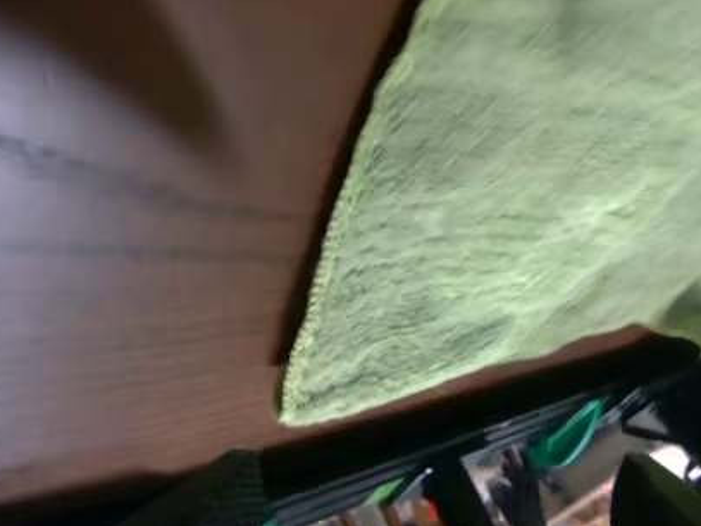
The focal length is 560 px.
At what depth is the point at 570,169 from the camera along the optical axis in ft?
0.50

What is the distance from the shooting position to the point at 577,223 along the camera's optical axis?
17.9 cm

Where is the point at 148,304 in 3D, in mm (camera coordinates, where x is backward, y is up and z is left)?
(-134, -9, 45)

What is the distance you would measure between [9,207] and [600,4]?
0.12m

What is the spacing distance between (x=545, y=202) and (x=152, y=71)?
11.4 centimetres

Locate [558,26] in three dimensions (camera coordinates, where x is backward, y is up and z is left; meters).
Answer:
(-0.112, 0.049, -0.043)

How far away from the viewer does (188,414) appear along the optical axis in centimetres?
18.2

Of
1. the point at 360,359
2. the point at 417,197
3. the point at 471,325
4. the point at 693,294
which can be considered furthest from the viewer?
the point at 693,294

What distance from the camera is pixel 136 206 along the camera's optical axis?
4.33 inches

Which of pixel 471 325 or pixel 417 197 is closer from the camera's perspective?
pixel 417 197

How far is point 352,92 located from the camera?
10.9 cm

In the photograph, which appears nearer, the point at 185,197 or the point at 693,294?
the point at 185,197

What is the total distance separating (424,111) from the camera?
11.8 cm

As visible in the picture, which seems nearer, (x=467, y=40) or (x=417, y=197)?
(x=467, y=40)

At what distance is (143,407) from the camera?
6.61 inches

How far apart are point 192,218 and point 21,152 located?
32 millimetres

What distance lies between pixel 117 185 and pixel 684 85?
0.14m

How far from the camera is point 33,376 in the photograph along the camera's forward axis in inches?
5.38

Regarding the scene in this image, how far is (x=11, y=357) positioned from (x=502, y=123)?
0.12 meters

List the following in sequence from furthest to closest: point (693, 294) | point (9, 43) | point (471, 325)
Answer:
point (693, 294), point (471, 325), point (9, 43)

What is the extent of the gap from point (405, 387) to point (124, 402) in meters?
0.10

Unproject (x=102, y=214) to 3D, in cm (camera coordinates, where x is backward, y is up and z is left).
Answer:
(-10.8, 0.9, 4.4)

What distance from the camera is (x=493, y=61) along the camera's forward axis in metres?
0.11
